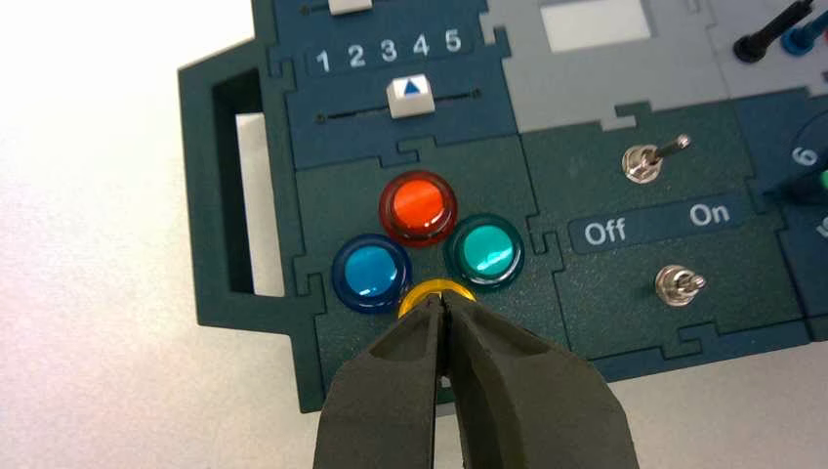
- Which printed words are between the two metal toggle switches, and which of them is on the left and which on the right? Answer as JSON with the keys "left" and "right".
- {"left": "Off", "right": "On"}
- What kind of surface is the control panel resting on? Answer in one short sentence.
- It is resting on a plain, pale, whitish surface.
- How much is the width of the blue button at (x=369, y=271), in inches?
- 1.2 in
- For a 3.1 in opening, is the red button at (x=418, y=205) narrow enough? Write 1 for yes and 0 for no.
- 1
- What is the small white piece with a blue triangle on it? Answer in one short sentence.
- It is the knob of a slider.
